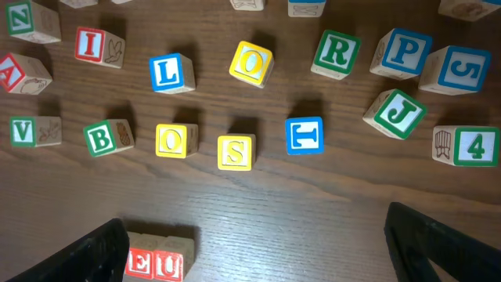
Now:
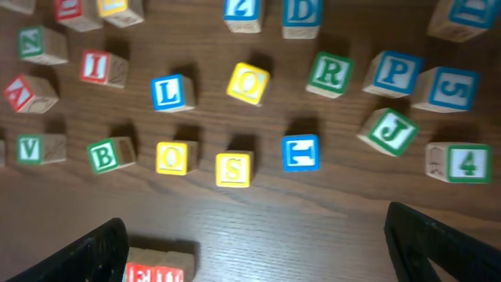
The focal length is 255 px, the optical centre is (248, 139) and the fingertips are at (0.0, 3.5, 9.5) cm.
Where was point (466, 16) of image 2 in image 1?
out of view
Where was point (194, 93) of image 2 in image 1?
[194, 74]
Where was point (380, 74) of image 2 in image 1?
[389, 53]
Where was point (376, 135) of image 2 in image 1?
[383, 118]
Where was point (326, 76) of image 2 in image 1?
[332, 55]
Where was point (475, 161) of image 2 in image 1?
[484, 144]
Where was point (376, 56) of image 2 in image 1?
[386, 35]
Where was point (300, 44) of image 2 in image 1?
[305, 22]
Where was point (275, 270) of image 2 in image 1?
[276, 255]
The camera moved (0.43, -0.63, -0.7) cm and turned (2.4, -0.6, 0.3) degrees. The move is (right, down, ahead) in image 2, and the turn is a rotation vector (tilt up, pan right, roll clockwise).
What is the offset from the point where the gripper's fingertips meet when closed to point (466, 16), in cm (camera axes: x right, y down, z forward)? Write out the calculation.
Same point in image 1: out of view, so can't triangulate
Depth by eye: about 19.1 cm
Right of the camera: about 16.6 cm
Down from the camera: about -9.4 cm
From the fingertips = (right, down, depth) - fingertips = (16.6, -9.4, 19.1) - (0.0, 3.5, 9.5) = (16.6, -12.9, 9.6) cm
Between the fingers? no
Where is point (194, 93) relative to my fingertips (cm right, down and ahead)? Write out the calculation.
Same point in image 1: (194, 74)
Lens distortion: small
With the camera's turn undone = (194, 74) rotated by (-2.4, 0.6, -0.3) degrees = (197, 86)
Shift in y = 86 - 93 = -7 px, too small to triangulate
Depth by eye: about 26.3 cm
Right of the camera = (x - centre x) * depth / focal length = (194 - 248) * 26.3 / 255 = -5.6 cm
Down from the camera = (y - centre y) * depth / focal length = (93 - 139) * 26.3 / 255 = -4.7 cm
From the fingertips = (right, down, depth) - fingertips = (-5.6, -4.7, 26.3) - (0.0, 3.5, 9.5) = (-5.6, -8.2, 16.8) cm
Between the fingers? no
